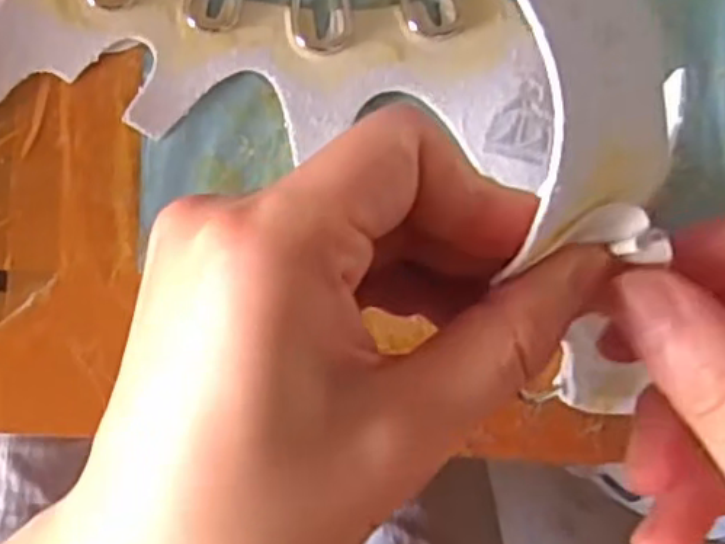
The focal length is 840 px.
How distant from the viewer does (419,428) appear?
165 millimetres

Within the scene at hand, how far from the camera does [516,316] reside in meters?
0.173

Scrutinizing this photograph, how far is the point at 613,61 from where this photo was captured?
17.3 centimetres

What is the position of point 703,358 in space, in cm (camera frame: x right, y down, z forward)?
(6.2, 1.6, 17.9)

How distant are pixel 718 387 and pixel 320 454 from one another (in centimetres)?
7.7

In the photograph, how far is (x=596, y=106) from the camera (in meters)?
0.168

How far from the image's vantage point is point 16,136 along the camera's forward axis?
26.1cm

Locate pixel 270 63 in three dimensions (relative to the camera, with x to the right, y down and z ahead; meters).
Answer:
(-0.032, -0.069, 0.280)

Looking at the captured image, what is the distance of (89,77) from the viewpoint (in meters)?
0.269

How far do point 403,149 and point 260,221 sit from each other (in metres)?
0.030

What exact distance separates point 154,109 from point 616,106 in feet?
0.492

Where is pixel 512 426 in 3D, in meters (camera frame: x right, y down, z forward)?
(0.043, 0.048, 0.276)

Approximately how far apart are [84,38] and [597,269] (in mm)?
179

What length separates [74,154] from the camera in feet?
0.869

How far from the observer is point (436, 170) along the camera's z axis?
165 mm

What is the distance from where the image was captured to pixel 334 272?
0.499 ft
